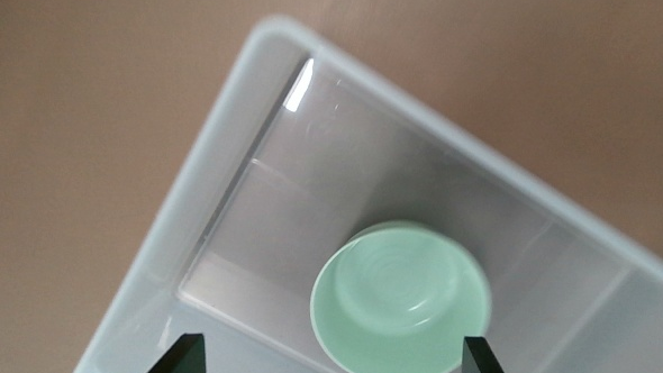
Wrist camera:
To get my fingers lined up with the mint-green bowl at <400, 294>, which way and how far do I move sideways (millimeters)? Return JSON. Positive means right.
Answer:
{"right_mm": 40}
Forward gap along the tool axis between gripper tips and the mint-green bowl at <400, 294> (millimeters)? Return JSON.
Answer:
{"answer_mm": 177}
